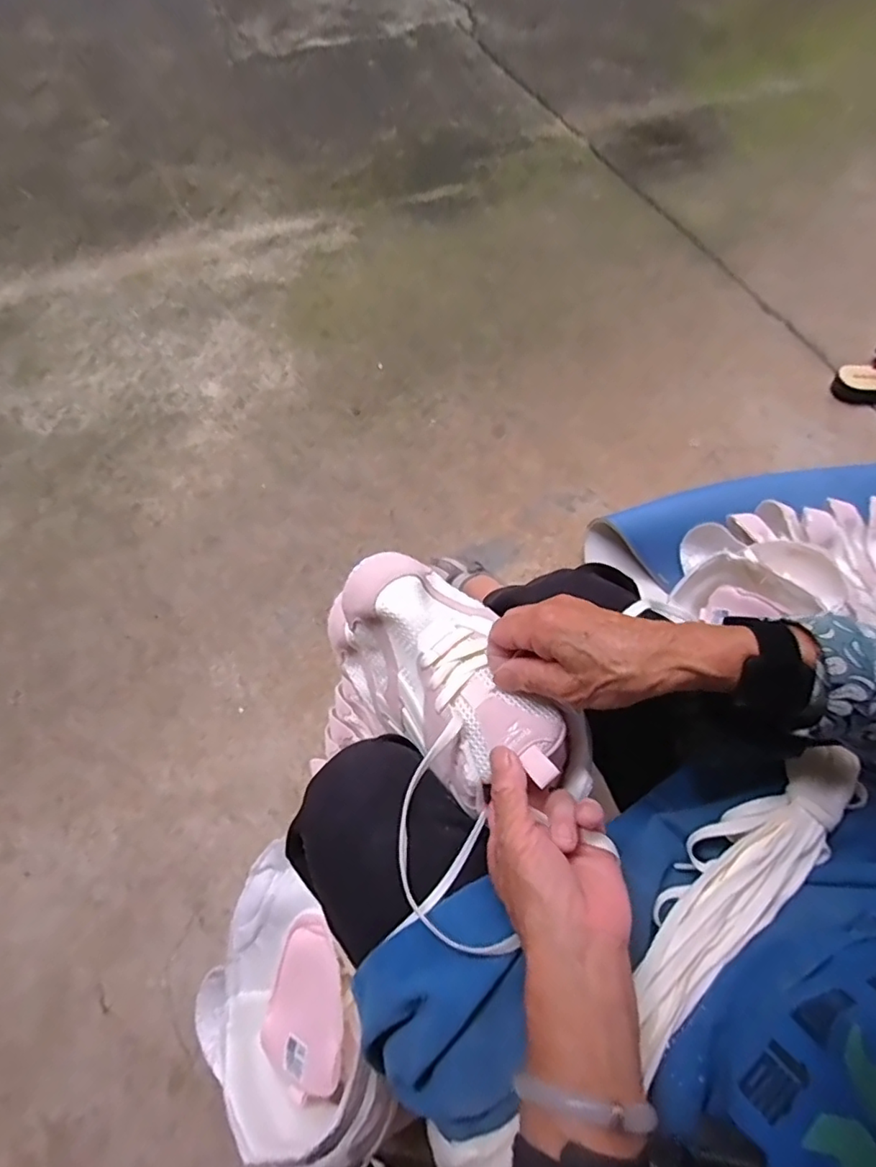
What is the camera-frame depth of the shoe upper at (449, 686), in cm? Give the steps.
Opposite edges: (325, 730), (587, 730)
Real span across the view ≈ 18.9 cm
Span in pixels = 587 − 325 = 262 px
Focal length ≈ 570 px
Depth = focal length × real span ÷ span in pixels = 570 × 18.9 ÷ 262 = 41.1 cm
